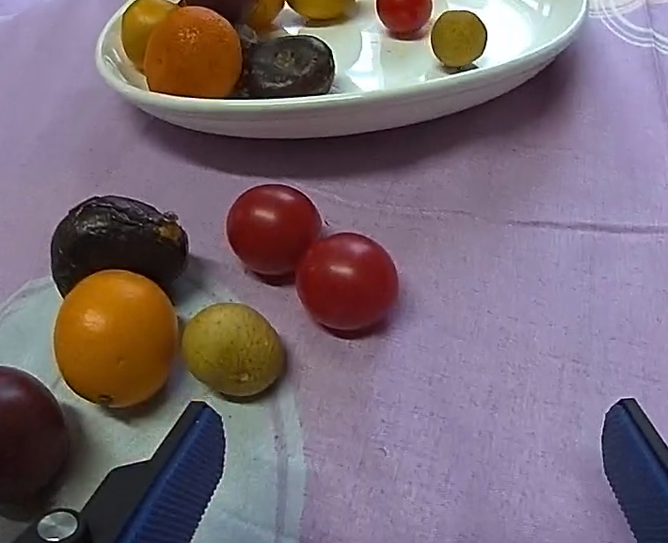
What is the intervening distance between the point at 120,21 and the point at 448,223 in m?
0.226

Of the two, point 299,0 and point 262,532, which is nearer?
point 262,532

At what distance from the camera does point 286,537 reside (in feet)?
0.434

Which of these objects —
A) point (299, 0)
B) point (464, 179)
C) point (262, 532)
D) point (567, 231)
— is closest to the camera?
point (262, 532)

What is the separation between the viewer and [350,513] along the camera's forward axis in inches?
5.30

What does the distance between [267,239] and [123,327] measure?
0.052 metres

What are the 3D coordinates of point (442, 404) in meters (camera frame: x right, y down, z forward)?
(0.029, 0.036, 0.151)

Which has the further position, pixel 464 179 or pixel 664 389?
pixel 464 179

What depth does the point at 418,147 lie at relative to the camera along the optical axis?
0.225 metres

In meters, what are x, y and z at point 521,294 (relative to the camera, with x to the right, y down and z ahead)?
(0.057, 0.007, 0.171)

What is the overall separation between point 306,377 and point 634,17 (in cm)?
27.4

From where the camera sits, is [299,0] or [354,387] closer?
[354,387]

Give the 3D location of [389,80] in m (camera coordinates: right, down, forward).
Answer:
(0.023, -0.086, 0.250)

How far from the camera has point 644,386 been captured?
0.141 metres

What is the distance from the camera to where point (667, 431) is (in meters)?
0.130

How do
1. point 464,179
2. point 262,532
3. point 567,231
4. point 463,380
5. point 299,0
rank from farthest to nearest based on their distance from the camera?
point 299,0 > point 464,179 > point 567,231 > point 463,380 > point 262,532

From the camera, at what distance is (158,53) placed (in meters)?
0.217

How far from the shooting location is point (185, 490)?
0.327 ft

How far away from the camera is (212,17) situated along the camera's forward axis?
0.706ft

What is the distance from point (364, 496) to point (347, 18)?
0.851ft

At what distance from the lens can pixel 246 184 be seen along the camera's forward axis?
0.223 m

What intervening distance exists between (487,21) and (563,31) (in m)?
0.081

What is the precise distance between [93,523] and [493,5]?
312mm
